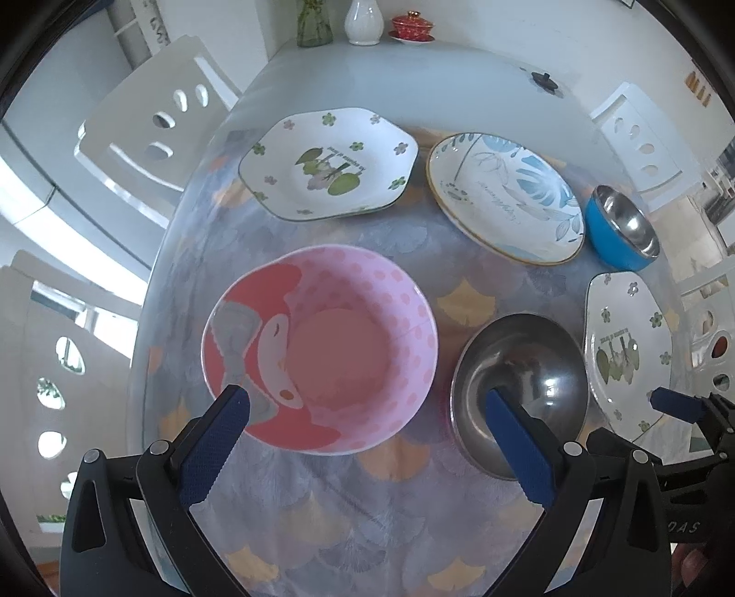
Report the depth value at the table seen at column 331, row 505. ~0.180 m
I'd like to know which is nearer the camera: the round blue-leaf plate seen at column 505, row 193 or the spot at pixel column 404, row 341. The spot at pixel column 404, row 341
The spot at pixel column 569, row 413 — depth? ~0.153 m
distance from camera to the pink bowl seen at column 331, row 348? ~0.218 m
